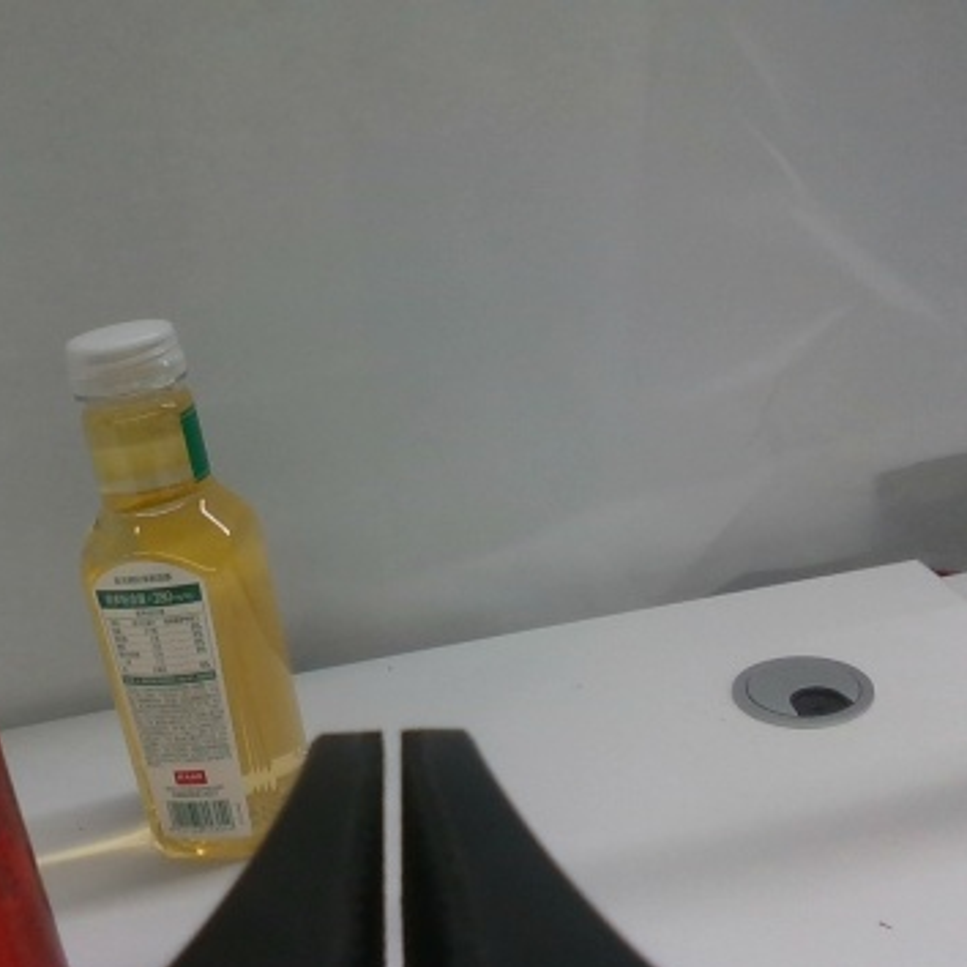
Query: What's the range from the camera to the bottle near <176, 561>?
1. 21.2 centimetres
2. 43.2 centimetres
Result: 2.
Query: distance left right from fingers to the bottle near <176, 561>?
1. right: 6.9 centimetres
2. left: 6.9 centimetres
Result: 2.
